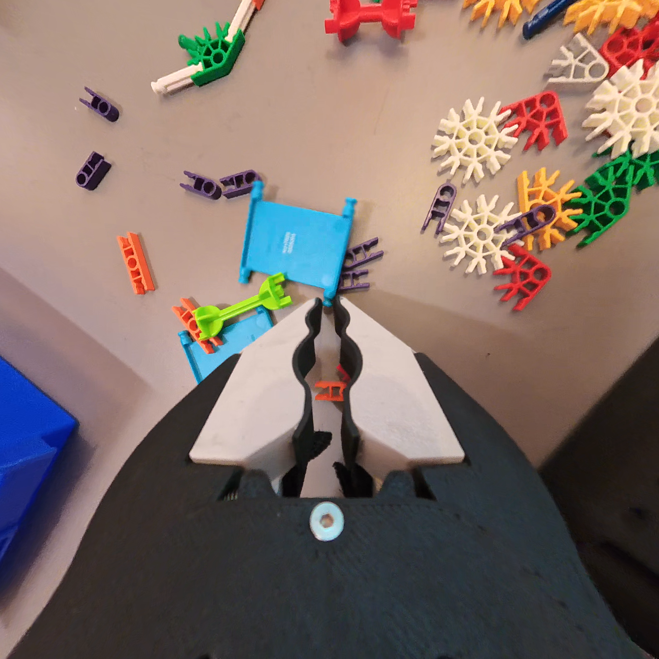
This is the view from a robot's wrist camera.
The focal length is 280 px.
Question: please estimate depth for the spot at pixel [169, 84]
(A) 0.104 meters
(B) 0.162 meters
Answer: B

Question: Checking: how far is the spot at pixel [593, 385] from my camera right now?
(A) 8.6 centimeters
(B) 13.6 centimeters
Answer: B

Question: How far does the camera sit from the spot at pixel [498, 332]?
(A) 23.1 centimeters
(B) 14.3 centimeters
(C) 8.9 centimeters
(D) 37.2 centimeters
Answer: B

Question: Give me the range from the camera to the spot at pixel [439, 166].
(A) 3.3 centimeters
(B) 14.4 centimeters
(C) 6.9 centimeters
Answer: B

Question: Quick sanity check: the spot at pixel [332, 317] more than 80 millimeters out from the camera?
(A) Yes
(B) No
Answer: A

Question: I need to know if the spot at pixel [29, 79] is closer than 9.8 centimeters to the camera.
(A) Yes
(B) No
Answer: B

